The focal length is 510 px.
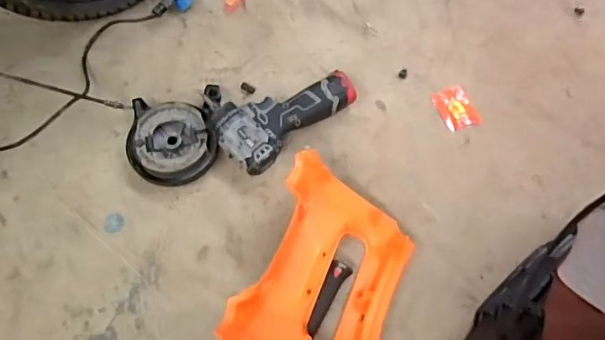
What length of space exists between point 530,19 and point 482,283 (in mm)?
453

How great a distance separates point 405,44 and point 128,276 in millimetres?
528

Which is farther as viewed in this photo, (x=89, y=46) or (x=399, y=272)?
(x=89, y=46)

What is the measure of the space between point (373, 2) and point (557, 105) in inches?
12.71

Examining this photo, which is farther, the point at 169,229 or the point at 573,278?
the point at 169,229

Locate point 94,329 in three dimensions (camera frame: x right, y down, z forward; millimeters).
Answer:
(-258, 198, 636)

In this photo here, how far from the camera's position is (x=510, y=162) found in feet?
2.383

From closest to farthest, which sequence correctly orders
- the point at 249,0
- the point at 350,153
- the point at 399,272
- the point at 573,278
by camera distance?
the point at 573,278
the point at 399,272
the point at 350,153
the point at 249,0

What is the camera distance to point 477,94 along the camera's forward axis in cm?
77.2

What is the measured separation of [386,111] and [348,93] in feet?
0.252

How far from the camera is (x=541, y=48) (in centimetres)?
81.1

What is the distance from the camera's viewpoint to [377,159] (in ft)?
2.382

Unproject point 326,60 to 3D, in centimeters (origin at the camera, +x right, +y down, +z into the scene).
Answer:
(3.7, -16.8, 78.0)

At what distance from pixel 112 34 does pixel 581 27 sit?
750mm

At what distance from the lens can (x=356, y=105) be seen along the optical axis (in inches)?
29.80

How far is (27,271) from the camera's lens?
2.176 ft

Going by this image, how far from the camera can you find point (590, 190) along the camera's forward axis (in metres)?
0.697

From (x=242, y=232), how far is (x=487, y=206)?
33.5 centimetres

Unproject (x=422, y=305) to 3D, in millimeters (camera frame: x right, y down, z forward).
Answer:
(149, 168, 638)

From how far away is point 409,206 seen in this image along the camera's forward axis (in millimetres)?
692

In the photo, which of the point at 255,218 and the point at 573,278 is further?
the point at 255,218

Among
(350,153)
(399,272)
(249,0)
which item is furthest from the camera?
(249,0)

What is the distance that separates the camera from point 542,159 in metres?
0.724
